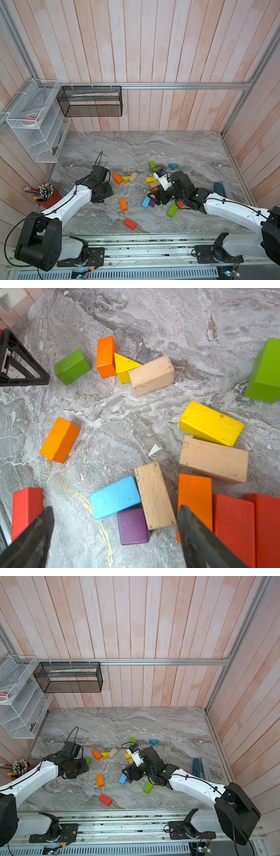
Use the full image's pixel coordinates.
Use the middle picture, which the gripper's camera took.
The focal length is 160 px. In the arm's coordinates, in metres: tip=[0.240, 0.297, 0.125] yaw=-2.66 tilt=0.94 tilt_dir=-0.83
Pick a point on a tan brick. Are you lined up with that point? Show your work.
Tan brick: pixel (155, 496)
Where the gripper would land if lowered straight down: (142, 510)
Error right in the image ≈ 0.015 m
Error up in the image ≈ 0.013 m
Image right, in the arm's axes = (cos(yaw), sin(yaw)) = (cos(-2.66), sin(-2.66)) = (-0.886, -0.463)
Image up, in the arm's axes = (-sin(yaw), cos(yaw)) = (0.463, -0.886)
Move = error right × image right + error up × image up = 0.015 × (-0.886, -0.463) + 0.013 × (0.463, -0.886) = (-0.007, -0.018) m
Target = tip + move = (0.240, 0.297) + (-0.007, -0.018) = (0.233, 0.279) m
Distance to move = √((-0.007)² + (-0.018)²) = 0.019 m
Lined up (within 0.02 m)? 0.019 < 0.02, so yes
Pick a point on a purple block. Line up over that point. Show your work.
Purple block: pixel (132, 526)
Where the gripper would land if lowered straight down: (142, 510)
Error right in the image ≈ -0.012 m
Error up in the image ≈ -0.014 m
Image right, in the arm's axes = (cos(yaw), sin(yaw)) = (cos(-2.66), sin(-2.66)) = (-0.886, -0.463)
Image up, in the arm's axes = (-sin(yaw), cos(yaw)) = (0.463, -0.886)
Move = error right × image right + error up × image up = -0.012 × (-0.886, -0.463) + (-0.014) × (0.463, -0.886) = (0.004, 0.018) m
Target = tip + move = (0.240, 0.297) + (0.004, 0.018) = (0.244, 0.315) m
Distance to move = √(0.004² + 0.018²) = 0.018 m
Lined up before the move (within 0.02 m)? 0.018 < 0.02, so yes
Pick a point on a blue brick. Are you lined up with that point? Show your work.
Blue brick: pixel (115, 497)
Where the gripper would land if lowered straight down: (142, 510)
Error right in the image ≈ -0.031 m
Error up in the image ≈ 0.012 m
Image right, in the arm's axes = (cos(yaw), sin(yaw)) = (cos(-2.66), sin(-2.66)) = (-0.886, -0.463)
Image up, in the arm's axes = (-sin(yaw), cos(yaw)) = (0.463, -0.886)
Move = error right × image right + error up × image up = -0.031 × (-0.886, -0.463) + 0.012 × (0.463, -0.886) = (0.033, 0.004) m
Target = tip + move = (0.240, 0.297) + (0.033, 0.004) = (0.273, 0.301) m
Distance to move = √(0.033² + 0.004²) = 0.033 m
Lined up (within 0.02 m)? 0.033 ≥ 0.02, so no
